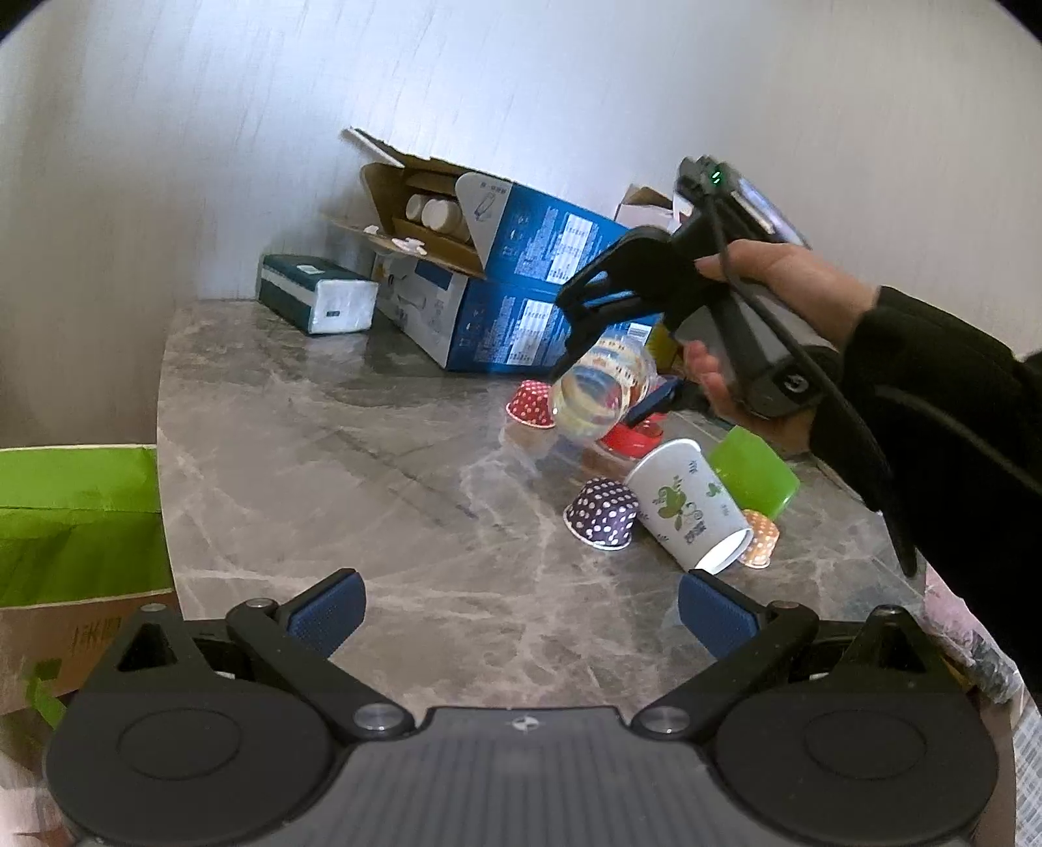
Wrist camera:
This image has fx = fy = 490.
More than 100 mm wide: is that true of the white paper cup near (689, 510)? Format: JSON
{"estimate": false}
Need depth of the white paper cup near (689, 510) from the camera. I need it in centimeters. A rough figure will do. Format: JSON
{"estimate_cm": 30}
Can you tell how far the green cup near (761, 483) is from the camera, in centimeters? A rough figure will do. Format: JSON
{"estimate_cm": 39}
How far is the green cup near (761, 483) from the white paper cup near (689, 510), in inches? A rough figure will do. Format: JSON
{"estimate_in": 6}
